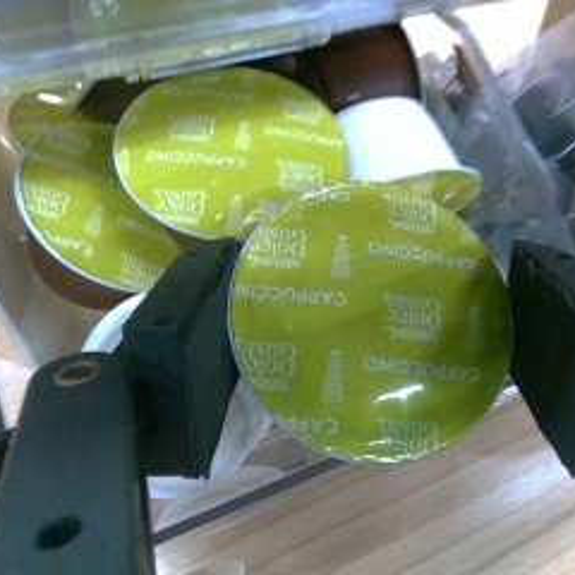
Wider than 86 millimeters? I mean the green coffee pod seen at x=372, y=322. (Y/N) N
